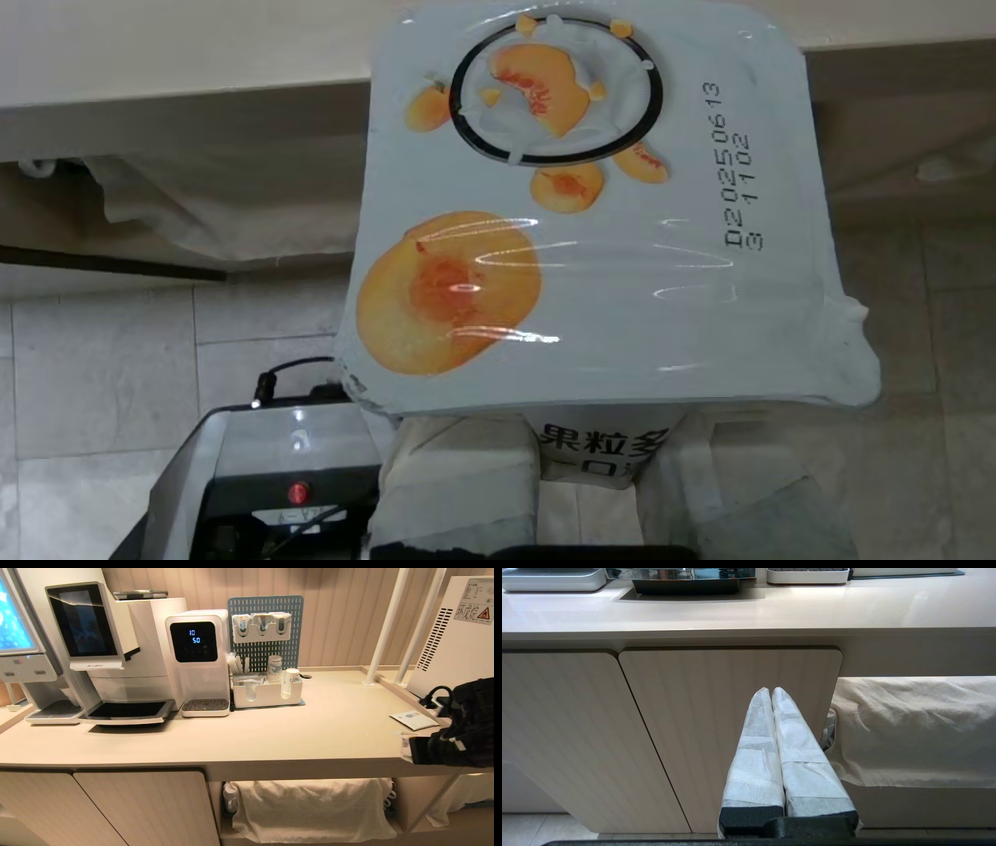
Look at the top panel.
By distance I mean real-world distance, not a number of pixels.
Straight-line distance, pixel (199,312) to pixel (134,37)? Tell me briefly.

Close to 1018 millimetres.

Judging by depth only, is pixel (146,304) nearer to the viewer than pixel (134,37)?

No.

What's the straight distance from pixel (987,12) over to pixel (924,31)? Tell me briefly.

Around 24 millimetres, point to point.

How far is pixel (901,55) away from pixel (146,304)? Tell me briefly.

The distance is about 1217 millimetres.

